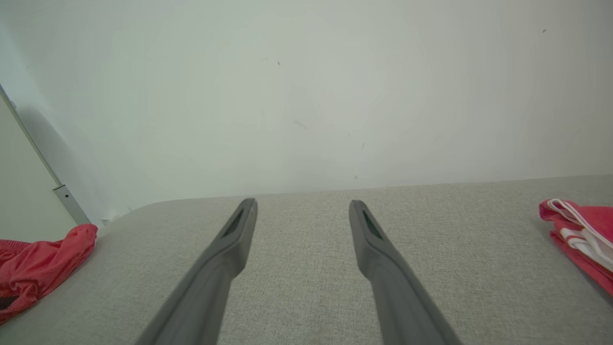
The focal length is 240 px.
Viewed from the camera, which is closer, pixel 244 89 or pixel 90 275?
pixel 90 275

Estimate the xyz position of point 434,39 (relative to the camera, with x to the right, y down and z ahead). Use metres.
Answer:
(0.271, -0.279, 0.480)

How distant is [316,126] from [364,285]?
0.476m

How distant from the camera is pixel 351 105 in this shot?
585 mm

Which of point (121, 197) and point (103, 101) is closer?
point (103, 101)

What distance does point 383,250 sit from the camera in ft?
0.264

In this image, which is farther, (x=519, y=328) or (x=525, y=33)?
(x=525, y=33)

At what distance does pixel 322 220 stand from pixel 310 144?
367mm

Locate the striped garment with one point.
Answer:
[582,239]

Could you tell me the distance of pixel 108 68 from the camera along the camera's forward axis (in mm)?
713

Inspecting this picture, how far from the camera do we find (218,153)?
75.7 cm

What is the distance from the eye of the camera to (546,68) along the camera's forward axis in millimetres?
449

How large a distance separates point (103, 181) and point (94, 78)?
450 millimetres

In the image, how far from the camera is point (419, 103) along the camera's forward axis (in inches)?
21.42

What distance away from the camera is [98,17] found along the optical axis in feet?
2.120

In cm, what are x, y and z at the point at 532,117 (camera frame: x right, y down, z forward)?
(50.1, -12.3, 49.6)

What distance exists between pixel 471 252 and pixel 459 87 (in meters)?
0.428

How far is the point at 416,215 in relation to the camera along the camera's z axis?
29.7cm
